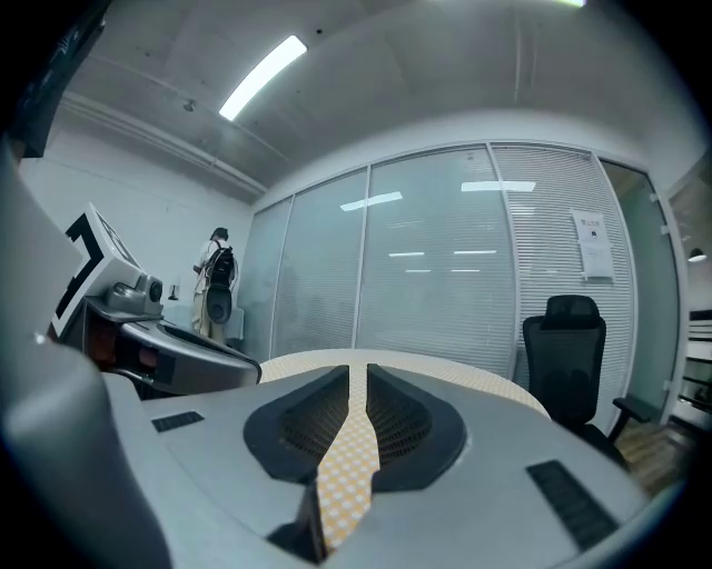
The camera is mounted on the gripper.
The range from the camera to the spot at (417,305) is 106 cm.
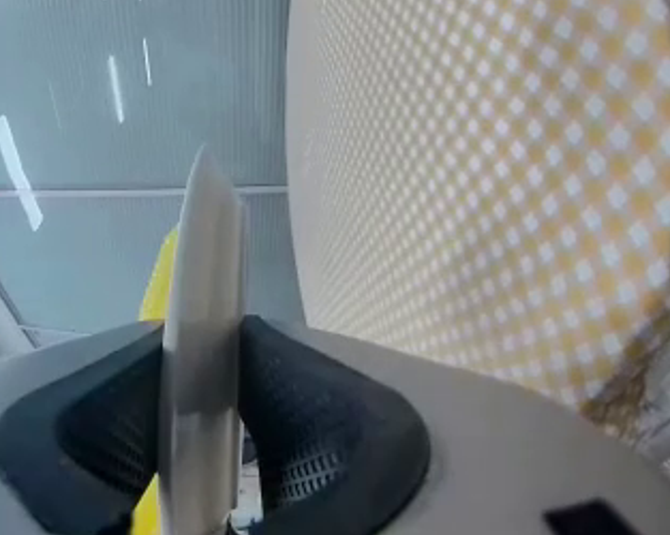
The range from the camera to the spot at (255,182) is 120 cm.
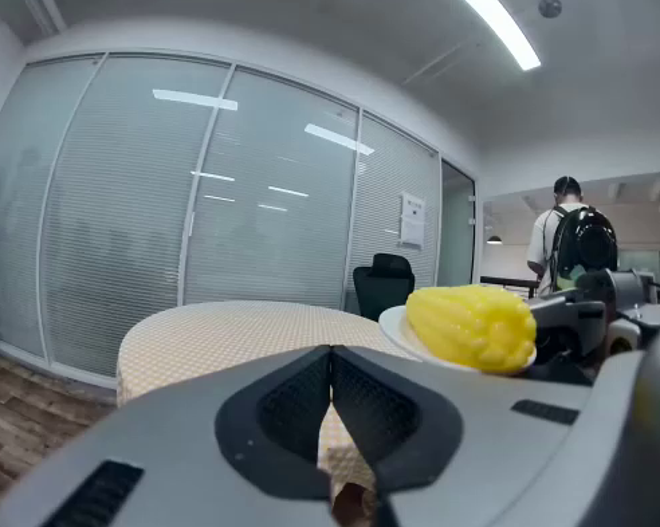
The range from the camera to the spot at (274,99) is 114 cm.
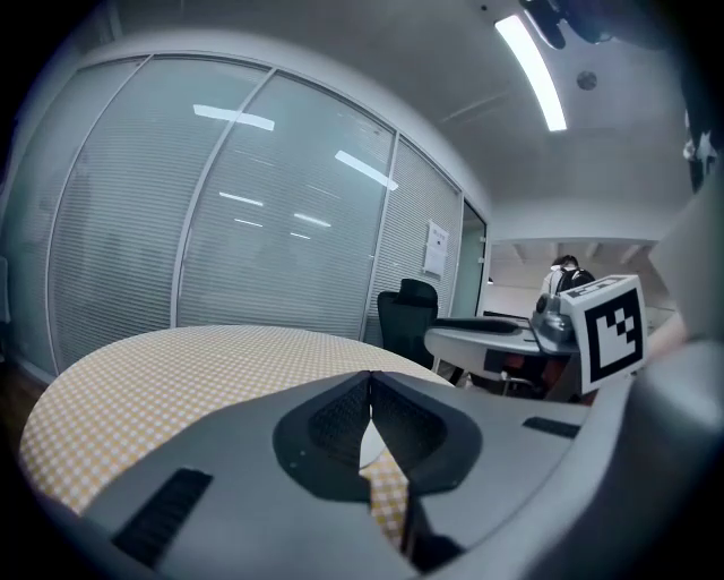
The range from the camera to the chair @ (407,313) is 109 cm.
